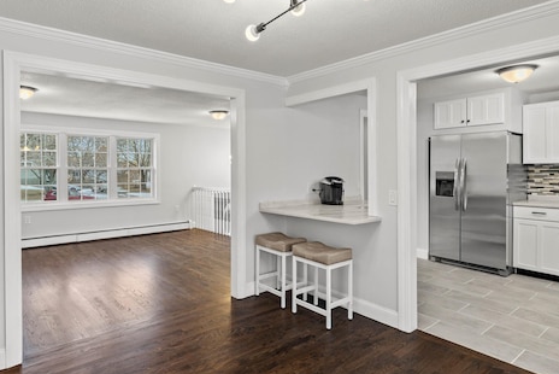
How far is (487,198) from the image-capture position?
4862mm

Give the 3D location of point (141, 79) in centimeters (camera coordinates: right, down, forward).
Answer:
(-116, -91, 310)

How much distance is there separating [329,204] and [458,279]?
1.81 metres

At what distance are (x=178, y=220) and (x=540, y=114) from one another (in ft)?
21.6

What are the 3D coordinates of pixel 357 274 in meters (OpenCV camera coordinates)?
(0.72, 0.81, 3.64)

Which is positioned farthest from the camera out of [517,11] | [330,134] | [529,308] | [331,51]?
[330,134]

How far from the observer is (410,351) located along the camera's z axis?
292 cm

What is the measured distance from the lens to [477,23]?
2.65 meters

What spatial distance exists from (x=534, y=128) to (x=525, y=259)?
5.36 feet

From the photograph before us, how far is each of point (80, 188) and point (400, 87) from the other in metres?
6.23

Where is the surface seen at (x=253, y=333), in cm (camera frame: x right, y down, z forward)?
(-22, 120, 317)

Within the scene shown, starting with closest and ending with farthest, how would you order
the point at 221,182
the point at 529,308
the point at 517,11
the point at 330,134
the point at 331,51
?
the point at 517,11, the point at 331,51, the point at 529,308, the point at 330,134, the point at 221,182

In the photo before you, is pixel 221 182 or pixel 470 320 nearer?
pixel 470 320

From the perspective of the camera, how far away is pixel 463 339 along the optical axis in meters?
3.12

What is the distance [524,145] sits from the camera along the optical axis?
16.5 ft

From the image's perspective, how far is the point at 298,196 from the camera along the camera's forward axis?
4377mm

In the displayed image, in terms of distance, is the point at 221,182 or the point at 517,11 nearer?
the point at 517,11

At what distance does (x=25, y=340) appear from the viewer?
116 inches

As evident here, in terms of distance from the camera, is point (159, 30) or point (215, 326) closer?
point (159, 30)

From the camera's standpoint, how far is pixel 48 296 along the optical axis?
398 centimetres

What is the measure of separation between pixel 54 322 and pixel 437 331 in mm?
3295

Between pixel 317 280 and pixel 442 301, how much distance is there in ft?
4.20

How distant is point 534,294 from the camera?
4171mm
